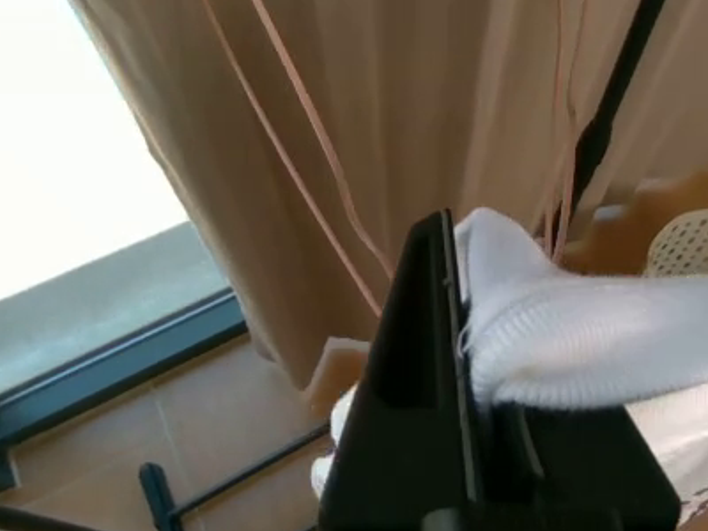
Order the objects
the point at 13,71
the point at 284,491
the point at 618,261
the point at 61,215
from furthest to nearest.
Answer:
the point at 618,261 → the point at 284,491 → the point at 61,215 → the point at 13,71

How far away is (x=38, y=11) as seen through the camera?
71.9cm

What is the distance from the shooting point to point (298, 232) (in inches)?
37.32

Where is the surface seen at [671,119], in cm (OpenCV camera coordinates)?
(70.4, -32.5, 121.3)

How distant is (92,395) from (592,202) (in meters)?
1.203

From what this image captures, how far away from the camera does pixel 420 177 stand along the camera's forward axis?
0.981 meters

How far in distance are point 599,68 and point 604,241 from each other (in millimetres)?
720

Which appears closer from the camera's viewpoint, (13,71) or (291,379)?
(13,71)

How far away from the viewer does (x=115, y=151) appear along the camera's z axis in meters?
0.946

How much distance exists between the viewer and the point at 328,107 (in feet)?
2.357

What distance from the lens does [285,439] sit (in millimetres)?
1291

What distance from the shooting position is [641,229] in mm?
1524

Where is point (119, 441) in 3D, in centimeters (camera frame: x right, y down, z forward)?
(-49.8, 37.8, 130.8)

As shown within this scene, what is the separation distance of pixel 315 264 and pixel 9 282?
530mm

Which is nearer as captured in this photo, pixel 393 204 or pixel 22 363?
pixel 393 204

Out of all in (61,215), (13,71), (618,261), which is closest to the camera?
(13,71)

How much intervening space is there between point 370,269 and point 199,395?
0.522 meters

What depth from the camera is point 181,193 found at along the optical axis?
2.500 feet

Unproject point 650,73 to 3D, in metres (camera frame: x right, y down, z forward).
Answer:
(0.526, -0.342, 0.974)

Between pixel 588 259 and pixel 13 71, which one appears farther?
pixel 588 259

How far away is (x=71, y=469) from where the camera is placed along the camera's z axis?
1.291 meters

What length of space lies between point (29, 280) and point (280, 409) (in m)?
0.555

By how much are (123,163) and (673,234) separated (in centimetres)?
110.3
